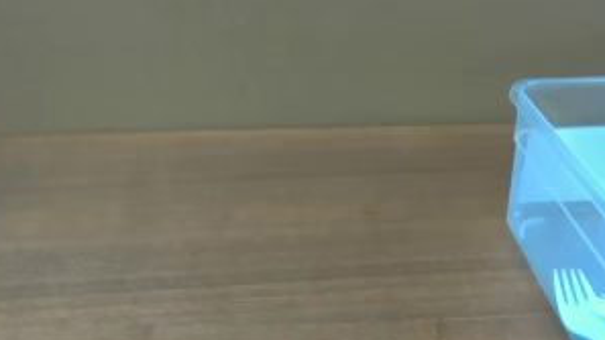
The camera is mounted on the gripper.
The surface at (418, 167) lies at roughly 55.8 centimeters from the camera.
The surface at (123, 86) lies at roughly 61.7 centimeters from the camera.
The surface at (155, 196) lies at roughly 52.0 centimeters from the camera.
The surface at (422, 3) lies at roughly 58.9 centimeters from the camera.
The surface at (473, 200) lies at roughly 50.8 centimeters from the camera.
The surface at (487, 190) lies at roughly 52.1 centimeters from the camera.
